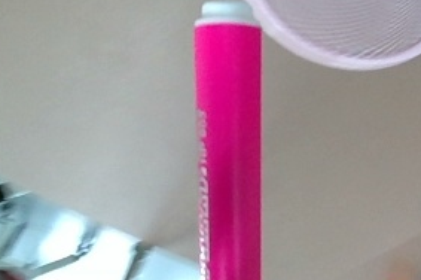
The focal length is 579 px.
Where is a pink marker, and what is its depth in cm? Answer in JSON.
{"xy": [229, 228], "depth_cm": 12.3}
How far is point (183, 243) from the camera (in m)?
0.758
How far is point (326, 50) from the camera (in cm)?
25.8
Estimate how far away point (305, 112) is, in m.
0.454
